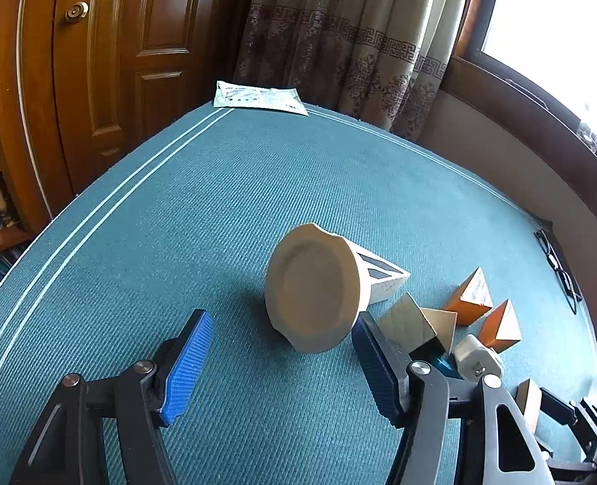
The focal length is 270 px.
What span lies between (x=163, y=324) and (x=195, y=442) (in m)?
0.065

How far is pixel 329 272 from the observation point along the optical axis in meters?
0.117

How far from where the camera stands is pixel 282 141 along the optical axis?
29.7 centimetres

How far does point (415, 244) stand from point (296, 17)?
0.707 m

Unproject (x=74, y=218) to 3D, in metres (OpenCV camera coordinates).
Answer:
(-0.170, -0.019, 0.148)

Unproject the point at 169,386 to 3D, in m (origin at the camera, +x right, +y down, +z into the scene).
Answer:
(-0.038, 0.043, 0.064)

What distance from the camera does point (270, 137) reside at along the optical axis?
296 mm

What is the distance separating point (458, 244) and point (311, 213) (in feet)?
0.553

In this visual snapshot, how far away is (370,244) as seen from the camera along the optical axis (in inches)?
8.34

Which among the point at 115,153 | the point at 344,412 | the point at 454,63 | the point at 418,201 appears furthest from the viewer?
the point at 115,153

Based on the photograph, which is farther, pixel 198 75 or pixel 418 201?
pixel 198 75

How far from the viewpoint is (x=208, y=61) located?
0.722 m

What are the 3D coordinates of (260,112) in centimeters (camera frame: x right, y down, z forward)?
(-5.2, -18.5, 34.4)

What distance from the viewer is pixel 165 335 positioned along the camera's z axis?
12.2cm

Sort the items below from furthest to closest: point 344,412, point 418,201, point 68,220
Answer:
point 418,201 > point 68,220 > point 344,412

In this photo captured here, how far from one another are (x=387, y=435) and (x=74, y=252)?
0.227 meters

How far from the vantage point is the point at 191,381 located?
82 mm

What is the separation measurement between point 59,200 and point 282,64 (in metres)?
0.912

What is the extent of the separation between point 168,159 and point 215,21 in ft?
2.598

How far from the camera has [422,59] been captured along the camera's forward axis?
0.487m

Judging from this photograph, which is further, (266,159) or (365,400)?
(266,159)

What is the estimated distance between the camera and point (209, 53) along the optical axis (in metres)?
0.701
